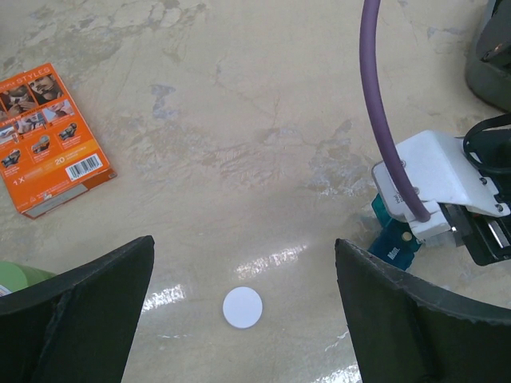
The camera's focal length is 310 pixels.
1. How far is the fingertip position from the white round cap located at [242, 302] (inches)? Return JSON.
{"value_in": 7.2}
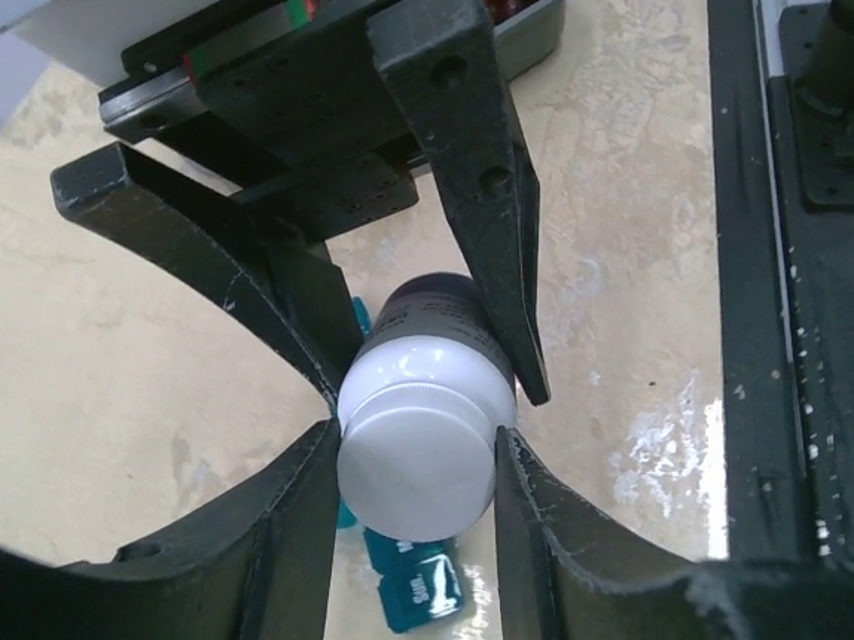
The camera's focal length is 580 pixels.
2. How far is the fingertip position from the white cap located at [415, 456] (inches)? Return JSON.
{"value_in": 0.5}
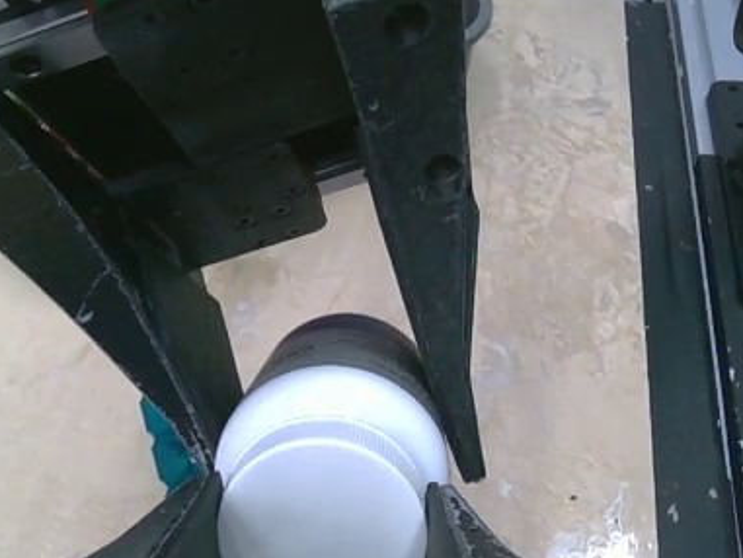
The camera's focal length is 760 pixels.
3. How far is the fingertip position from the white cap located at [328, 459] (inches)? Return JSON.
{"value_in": 0.7}
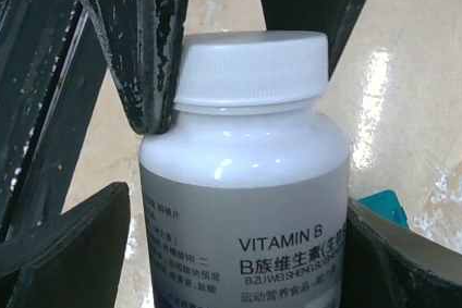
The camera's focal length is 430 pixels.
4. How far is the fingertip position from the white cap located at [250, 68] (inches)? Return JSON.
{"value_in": 2.9}
